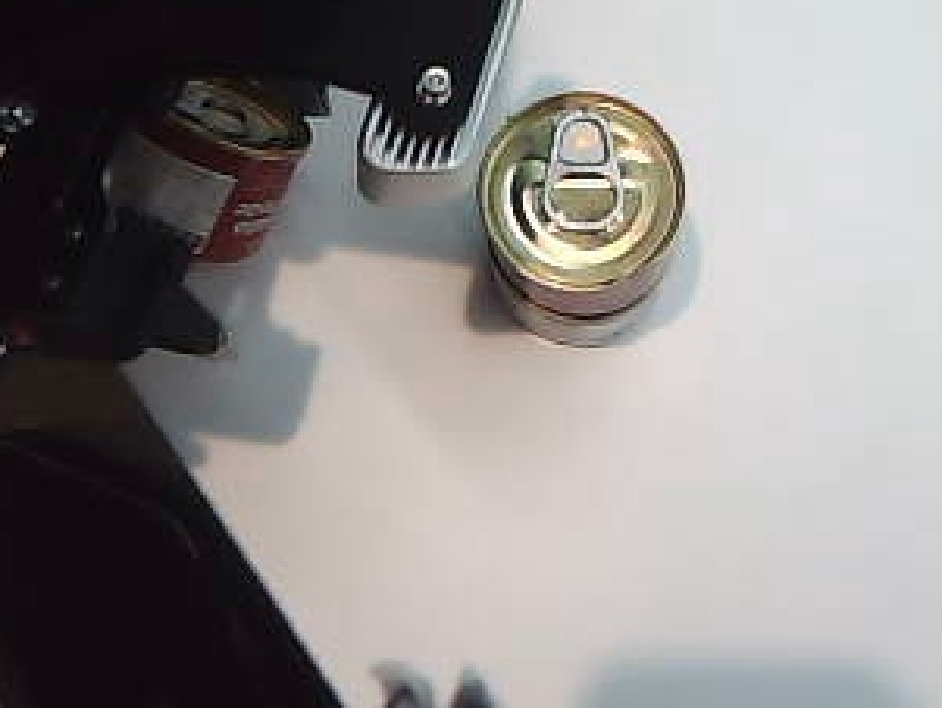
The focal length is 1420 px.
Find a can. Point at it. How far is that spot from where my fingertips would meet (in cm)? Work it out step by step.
Where the fingertips would meet: at (448, 706), depth ≈ 9.6 cm
Can: at (580, 173), depth ≈ 36.8 cm
Ahead = object depth - fingertip depth = 36.8 - 9.6 = 27.2 cm
Right of the fingertips ≈ 0.9 cm
Down from the fingertips ≈ -3.1 cm
Total distance = √(ahead² + right² + down²) = √(27.2² + 0.9² + (-3.1)²) = 27.4 cm
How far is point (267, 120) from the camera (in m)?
0.335
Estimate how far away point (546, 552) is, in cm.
40.6
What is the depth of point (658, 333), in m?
0.428
